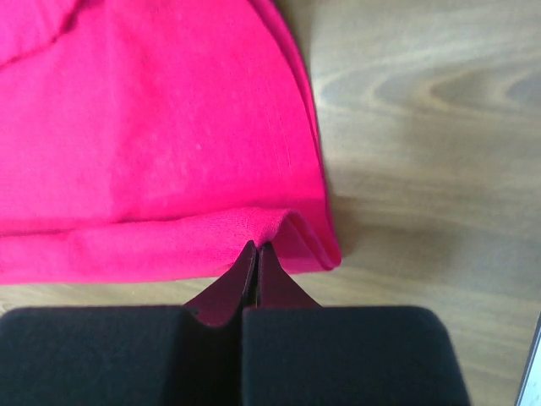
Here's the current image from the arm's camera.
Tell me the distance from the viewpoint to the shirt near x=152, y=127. 7.9 inches
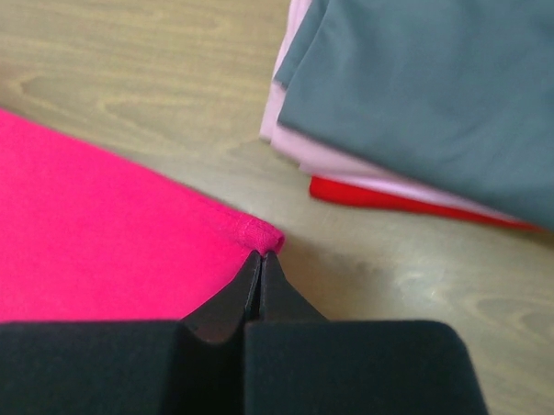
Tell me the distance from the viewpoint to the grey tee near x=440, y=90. 7.8 inches
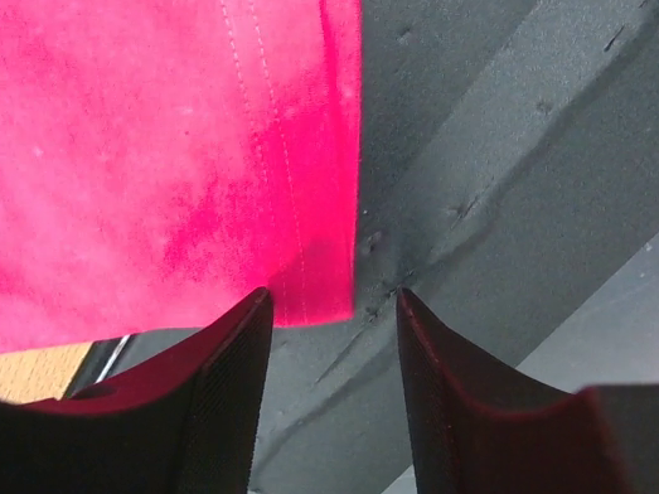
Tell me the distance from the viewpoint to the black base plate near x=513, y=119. 5.2 inches
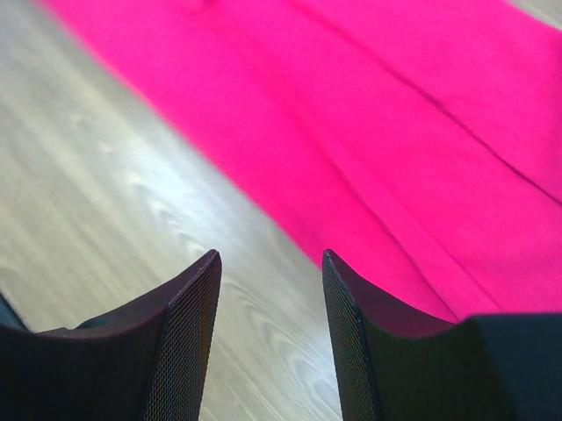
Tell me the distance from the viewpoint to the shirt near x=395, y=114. 10.8 inches
